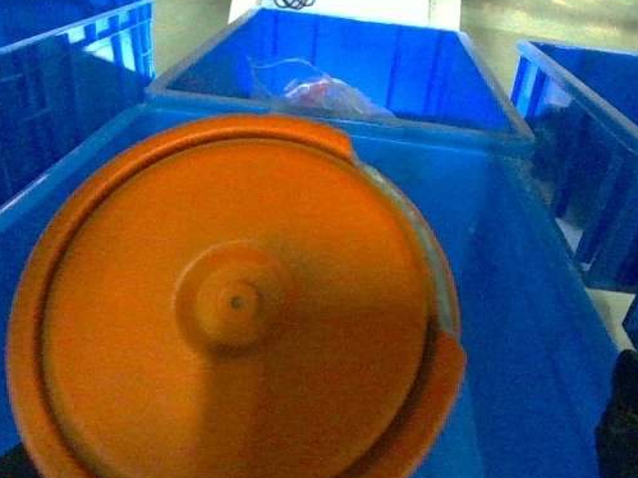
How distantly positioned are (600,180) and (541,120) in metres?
0.213

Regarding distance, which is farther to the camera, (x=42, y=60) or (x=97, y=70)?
(x=97, y=70)

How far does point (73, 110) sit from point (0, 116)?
157 millimetres

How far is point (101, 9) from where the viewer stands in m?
0.876

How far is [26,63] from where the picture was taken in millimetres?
558

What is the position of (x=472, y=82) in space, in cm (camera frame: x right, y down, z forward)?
(19.6, -20.1, 65.8)

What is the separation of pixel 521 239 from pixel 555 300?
7.7cm

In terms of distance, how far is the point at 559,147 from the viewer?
0.654 meters

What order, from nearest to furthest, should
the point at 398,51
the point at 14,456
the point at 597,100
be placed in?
1. the point at 14,456
2. the point at 597,100
3. the point at 398,51

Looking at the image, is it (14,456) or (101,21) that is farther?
(101,21)

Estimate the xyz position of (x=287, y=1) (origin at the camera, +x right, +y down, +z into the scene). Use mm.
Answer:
(-64, -479, 1042)

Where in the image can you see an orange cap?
(237,326)

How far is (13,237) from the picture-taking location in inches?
11.31

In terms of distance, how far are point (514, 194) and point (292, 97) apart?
1.172 feet

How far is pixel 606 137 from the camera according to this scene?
0.529 m

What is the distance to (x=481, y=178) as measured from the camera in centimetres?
44.2

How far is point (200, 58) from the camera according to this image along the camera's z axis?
22.36 inches

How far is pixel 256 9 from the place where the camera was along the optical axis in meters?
0.811
